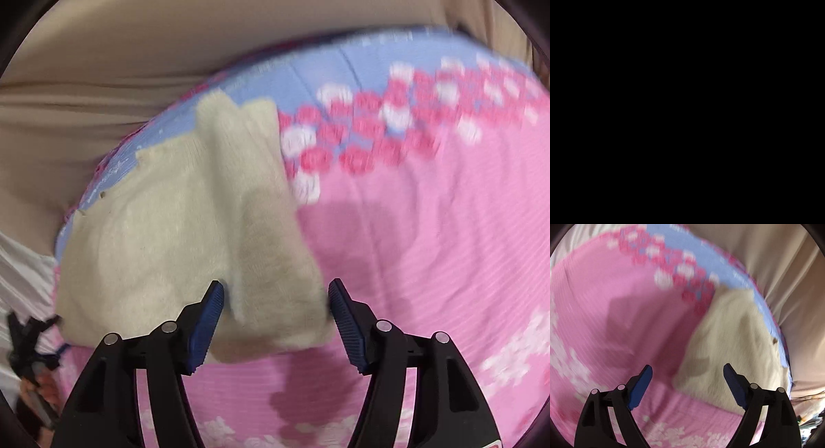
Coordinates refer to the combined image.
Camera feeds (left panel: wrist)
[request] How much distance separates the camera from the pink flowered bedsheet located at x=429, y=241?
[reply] around 11.8 cm
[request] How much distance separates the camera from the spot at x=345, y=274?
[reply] around 13.6 cm
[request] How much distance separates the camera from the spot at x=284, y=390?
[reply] around 12.0 cm
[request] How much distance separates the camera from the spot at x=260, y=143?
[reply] around 15.6 cm
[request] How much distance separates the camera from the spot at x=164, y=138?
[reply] around 27.8 cm
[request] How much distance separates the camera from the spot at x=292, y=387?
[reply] around 11.9 cm
